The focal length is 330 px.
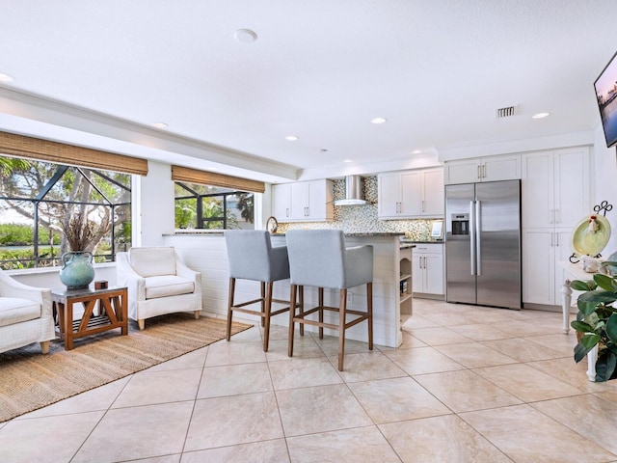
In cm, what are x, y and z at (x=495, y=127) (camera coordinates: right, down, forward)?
(213, -118, 380)

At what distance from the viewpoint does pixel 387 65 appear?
2355 mm

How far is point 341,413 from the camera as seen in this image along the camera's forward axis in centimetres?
186

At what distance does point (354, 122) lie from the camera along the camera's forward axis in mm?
3551

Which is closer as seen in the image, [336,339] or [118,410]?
[118,410]

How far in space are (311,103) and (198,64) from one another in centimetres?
108

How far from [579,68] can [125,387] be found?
3.88 meters

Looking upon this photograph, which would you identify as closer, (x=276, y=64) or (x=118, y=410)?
(x=118, y=410)

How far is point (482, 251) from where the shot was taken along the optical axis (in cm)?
448

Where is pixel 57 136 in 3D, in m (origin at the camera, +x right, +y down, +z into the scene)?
(-2.52, -0.95, 3.35)

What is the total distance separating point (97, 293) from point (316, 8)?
118 inches

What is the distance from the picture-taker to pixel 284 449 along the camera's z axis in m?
1.55

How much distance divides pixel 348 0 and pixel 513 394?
2445 mm

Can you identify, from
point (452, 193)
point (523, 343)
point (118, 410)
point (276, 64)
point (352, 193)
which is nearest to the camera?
point (118, 410)

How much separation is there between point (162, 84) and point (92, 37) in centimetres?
65

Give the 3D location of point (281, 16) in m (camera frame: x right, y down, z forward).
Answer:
(-0.14, -1.17, 1.82)

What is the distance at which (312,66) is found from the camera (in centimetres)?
236

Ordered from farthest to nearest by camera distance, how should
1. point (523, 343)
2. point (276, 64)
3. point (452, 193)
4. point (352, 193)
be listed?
point (352, 193) > point (452, 193) > point (523, 343) > point (276, 64)

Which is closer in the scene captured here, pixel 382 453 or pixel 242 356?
pixel 382 453

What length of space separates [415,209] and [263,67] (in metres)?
3.59

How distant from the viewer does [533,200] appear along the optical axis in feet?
14.0

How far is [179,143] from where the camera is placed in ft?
13.5

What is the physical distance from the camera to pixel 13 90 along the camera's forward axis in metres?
2.71
